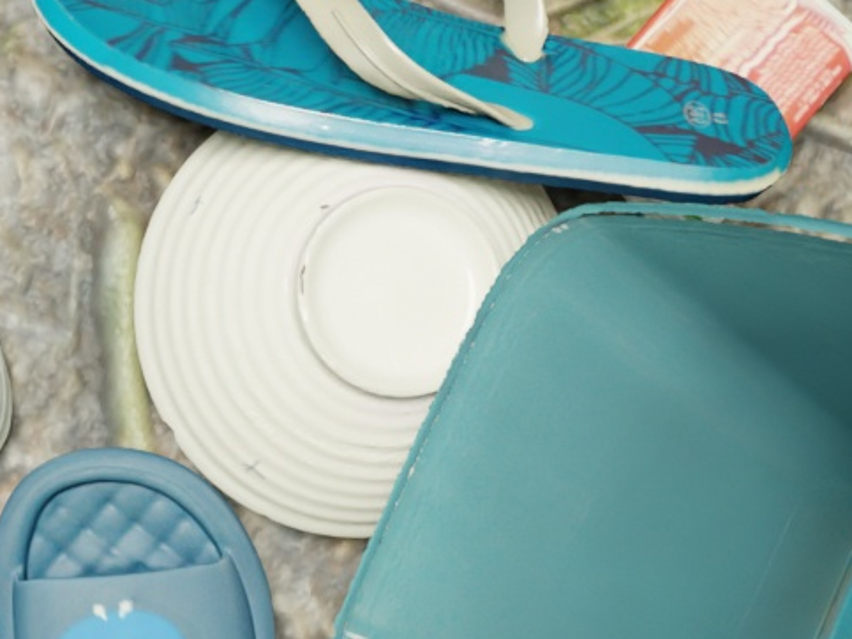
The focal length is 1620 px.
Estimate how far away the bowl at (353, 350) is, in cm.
59.5
